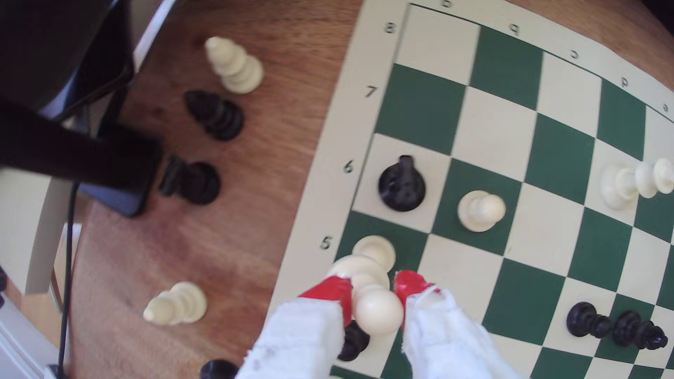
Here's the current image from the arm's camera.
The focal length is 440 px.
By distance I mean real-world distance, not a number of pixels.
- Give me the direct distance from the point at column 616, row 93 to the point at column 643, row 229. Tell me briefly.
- 0.078 meters or so.
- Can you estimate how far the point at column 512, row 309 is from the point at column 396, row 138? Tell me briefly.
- 0.099 meters or so.
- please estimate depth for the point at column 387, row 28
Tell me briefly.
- Looks like 0.201 meters.
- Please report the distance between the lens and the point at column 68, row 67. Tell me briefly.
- Roughly 0.200 meters.
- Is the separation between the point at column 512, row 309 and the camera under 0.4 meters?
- yes
